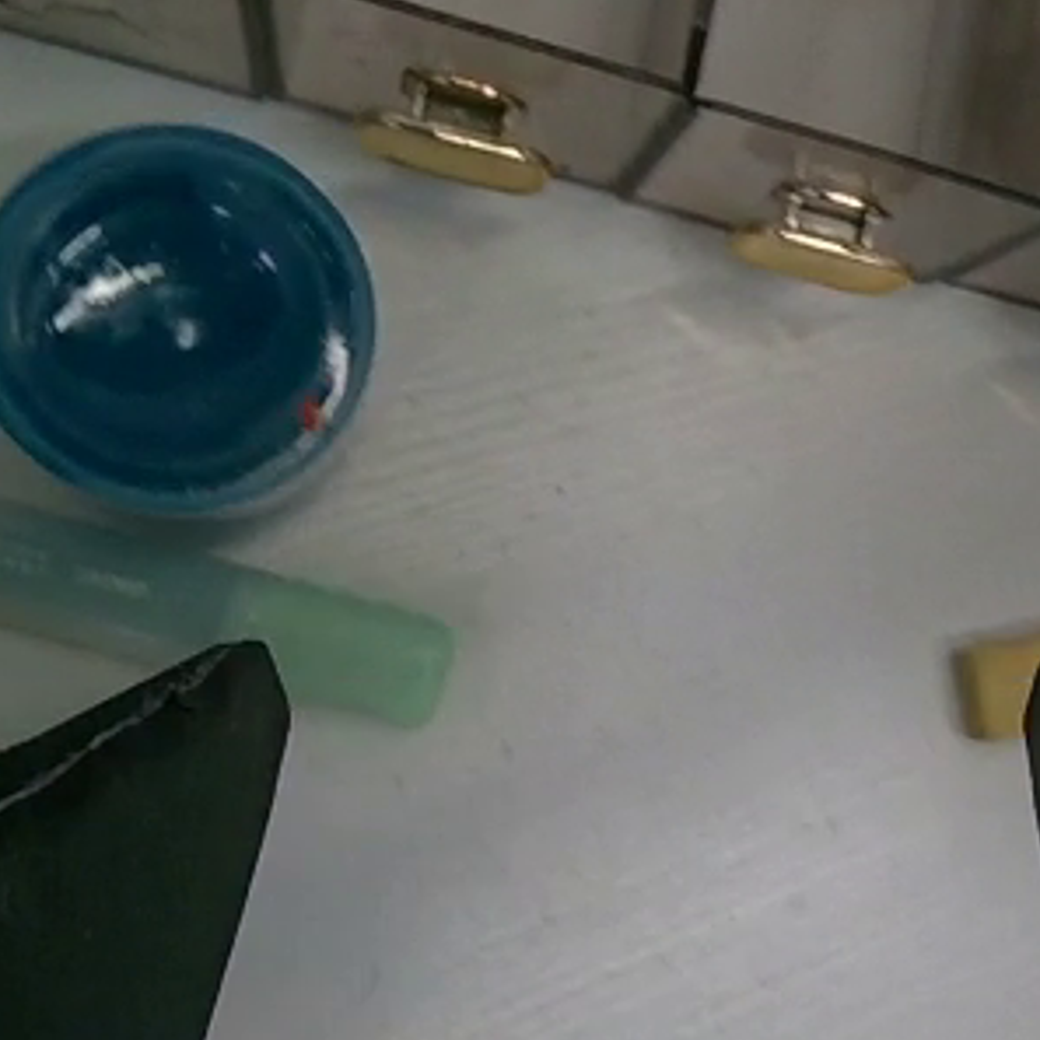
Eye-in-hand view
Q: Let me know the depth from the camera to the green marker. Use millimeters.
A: 271 mm
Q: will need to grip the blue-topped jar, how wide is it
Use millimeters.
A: 64 mm
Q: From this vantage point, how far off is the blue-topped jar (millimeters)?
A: 219 mm
